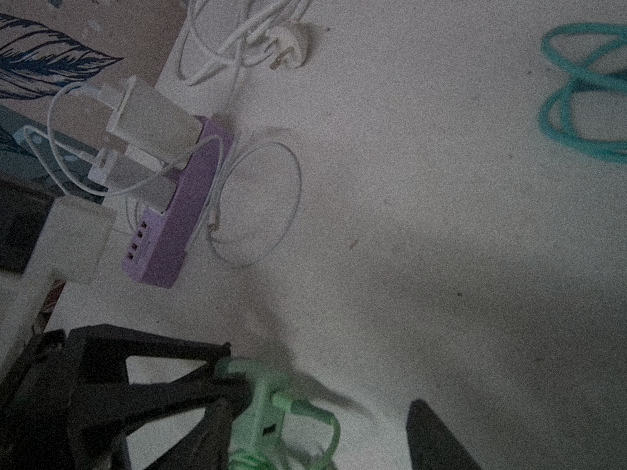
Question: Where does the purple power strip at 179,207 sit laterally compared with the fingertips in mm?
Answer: Probably 128 mm to the left.

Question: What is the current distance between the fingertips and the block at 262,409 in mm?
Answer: About 80 mm straight-line.

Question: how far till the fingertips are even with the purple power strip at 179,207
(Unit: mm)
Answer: Around 192 mm forward.

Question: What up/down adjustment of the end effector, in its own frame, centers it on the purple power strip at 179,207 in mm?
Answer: 2 mm up relative to the gripper axis.

